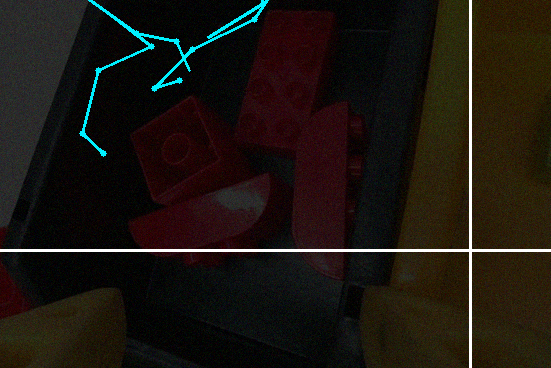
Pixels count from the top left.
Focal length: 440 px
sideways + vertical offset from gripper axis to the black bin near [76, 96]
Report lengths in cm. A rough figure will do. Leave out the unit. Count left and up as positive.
(+6, +2)
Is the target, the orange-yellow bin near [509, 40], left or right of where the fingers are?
right
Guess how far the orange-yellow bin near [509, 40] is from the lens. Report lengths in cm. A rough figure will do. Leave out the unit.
18
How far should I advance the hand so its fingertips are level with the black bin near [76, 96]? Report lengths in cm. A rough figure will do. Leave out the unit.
8
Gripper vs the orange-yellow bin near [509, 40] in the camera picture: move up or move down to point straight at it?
up
